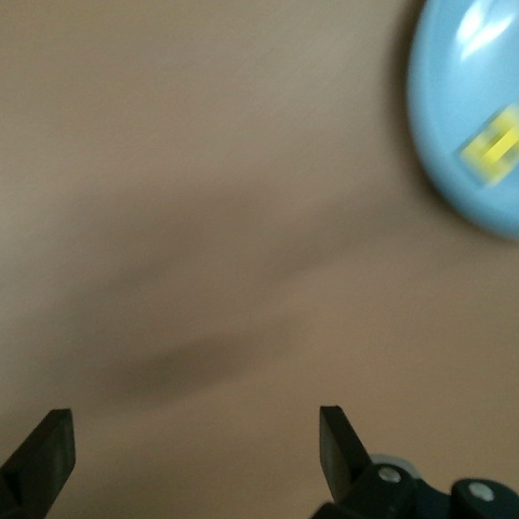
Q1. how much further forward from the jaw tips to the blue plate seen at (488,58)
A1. Approximately 9.6 centimetres.

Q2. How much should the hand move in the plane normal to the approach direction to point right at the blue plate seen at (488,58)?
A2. Right: 16.5 centimetres; up: 16.8 centimetres.

